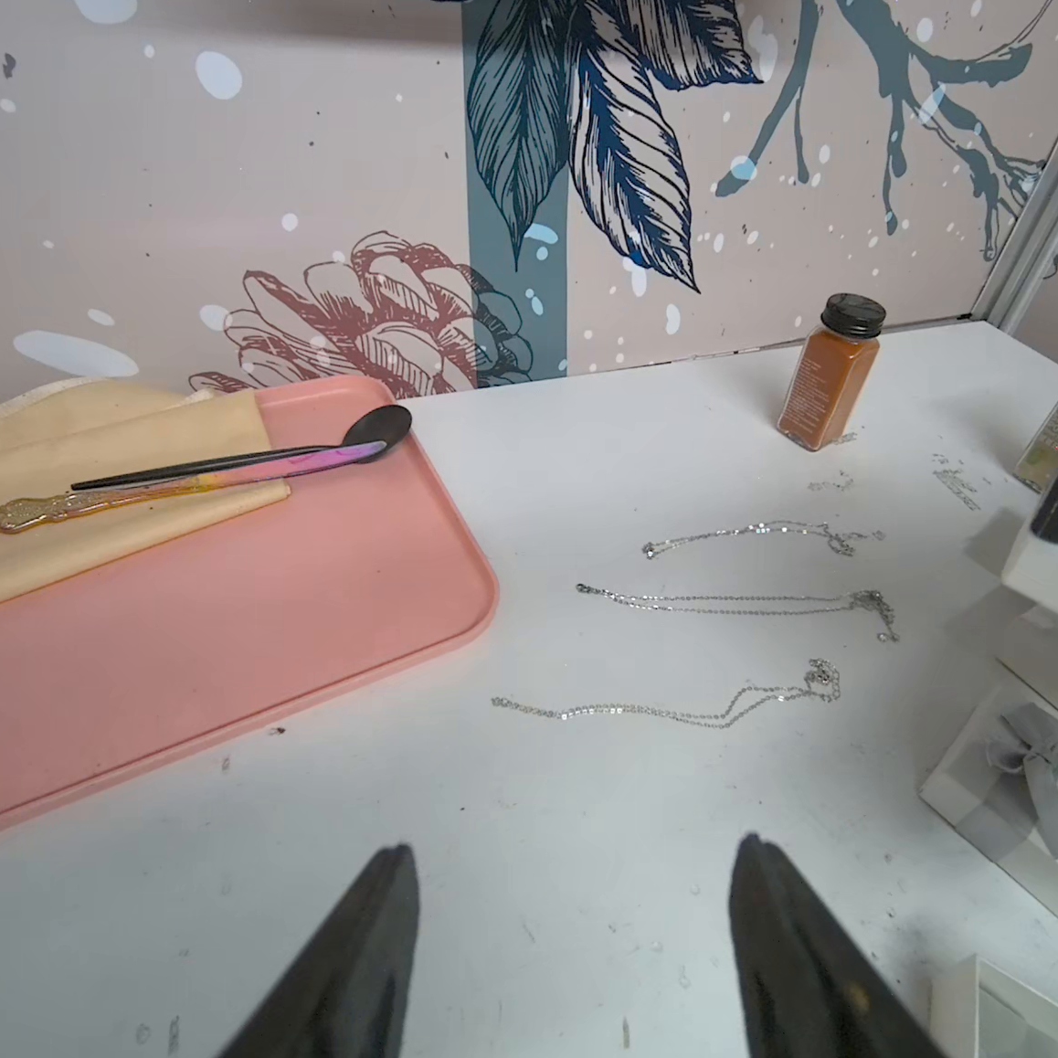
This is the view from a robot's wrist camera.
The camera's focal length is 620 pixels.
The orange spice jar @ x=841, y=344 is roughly 49 millimeters across.
